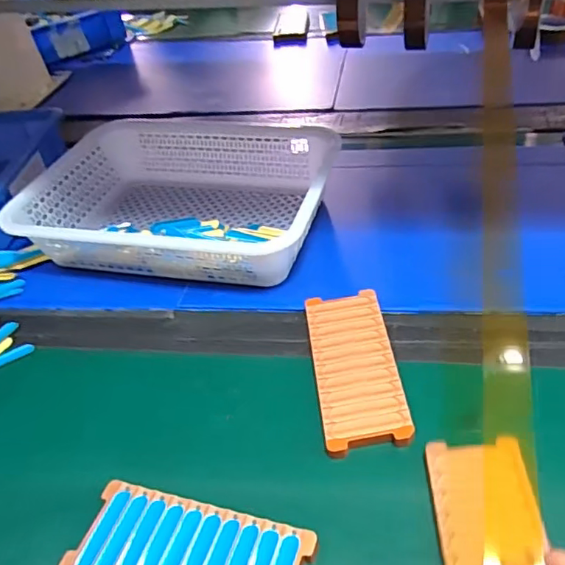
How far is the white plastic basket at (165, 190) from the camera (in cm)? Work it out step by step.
Edges: (7, 202), (314, 219)
Real span ≈ 39.5 cm
Span in pixels = √((314 - 7)² + (219 - 202)²) = 307 px
Focal length ≈ 530 px
Distance = focal length × real span / span in pixels = 530 × 39.5 / 307 = 68.2 cm
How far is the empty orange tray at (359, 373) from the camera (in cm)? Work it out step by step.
Edges: (345, 297), (368, 445)
Real span ≈ 14.3 cm
Span in pixels = √((368 - 345)² + (445 - 297)²) = 150 px
Distance = focal length × real span / span in pixels = 530 × 14.3 / 150 = 50.5 cm
